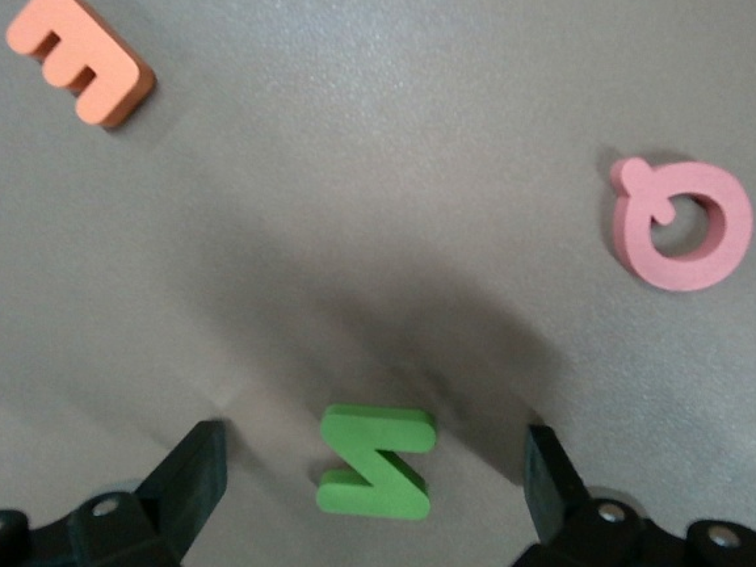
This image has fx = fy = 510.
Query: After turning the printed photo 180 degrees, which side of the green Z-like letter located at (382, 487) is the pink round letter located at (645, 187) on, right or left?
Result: left
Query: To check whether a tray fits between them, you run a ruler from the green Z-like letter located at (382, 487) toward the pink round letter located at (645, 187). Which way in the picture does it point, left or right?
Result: right
